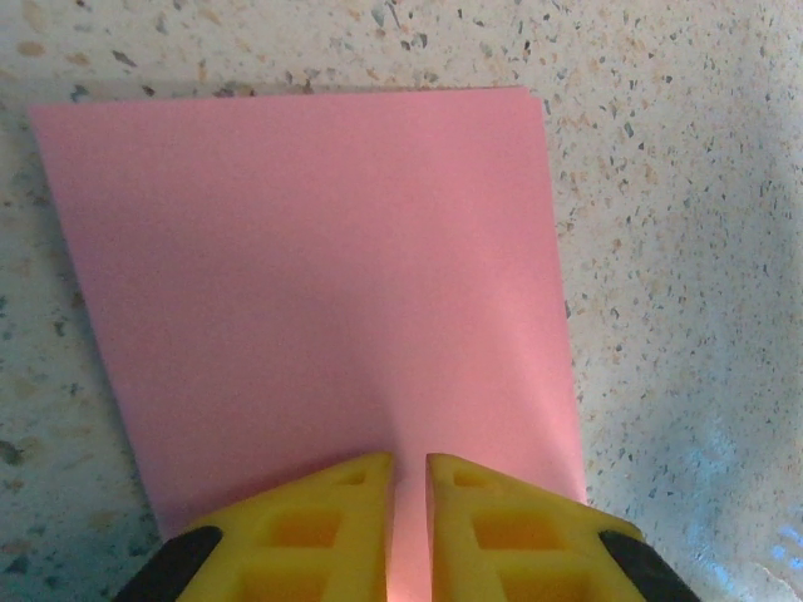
Left or right: where is the pink sheet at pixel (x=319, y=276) relative to the jaws? Reply in plain English.
Hmm, left.

How far in front of the tool tip does the pink sheet sit along the approach axis, ignoring sideways offset? Reply in plain English.
About 0.3 inches along the axis.

